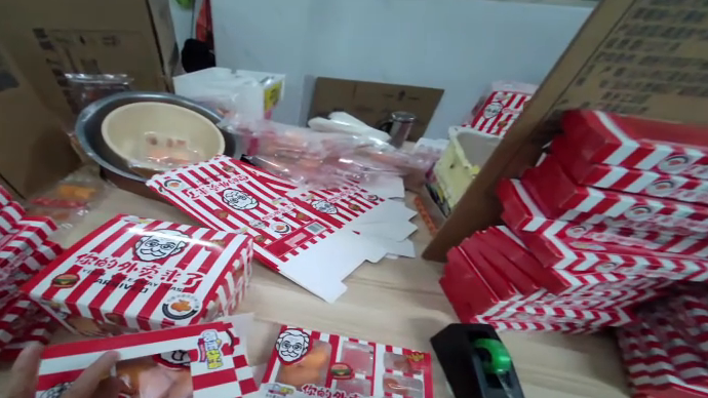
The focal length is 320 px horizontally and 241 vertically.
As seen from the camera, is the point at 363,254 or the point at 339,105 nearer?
the point at 363,254

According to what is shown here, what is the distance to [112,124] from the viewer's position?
74.8 cm

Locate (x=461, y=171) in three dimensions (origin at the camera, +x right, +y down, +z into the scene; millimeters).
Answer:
(173, -51, 634)

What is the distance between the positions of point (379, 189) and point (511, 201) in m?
0.390

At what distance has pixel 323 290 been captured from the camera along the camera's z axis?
0.507m

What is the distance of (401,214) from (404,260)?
17.4cm

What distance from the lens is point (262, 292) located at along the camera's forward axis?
47.1 cm

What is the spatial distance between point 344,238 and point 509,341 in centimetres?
34.5

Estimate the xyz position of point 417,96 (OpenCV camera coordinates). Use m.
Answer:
(0.294, -0.669, 2.010)

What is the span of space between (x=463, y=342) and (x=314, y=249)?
11.65 inches

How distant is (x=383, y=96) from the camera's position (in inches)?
79.52

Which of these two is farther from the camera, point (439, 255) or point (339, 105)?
point (339, 105)

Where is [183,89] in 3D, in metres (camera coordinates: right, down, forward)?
(-0.451, -0.379, 0.888)

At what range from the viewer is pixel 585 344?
0.532 metres

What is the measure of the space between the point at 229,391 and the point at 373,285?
0.407m

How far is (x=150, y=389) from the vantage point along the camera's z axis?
0.183 meters

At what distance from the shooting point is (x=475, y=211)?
1.903ft

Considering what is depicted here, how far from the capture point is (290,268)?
52.1 centimetres

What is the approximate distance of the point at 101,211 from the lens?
574 millimetres

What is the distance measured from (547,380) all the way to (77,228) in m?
0.827
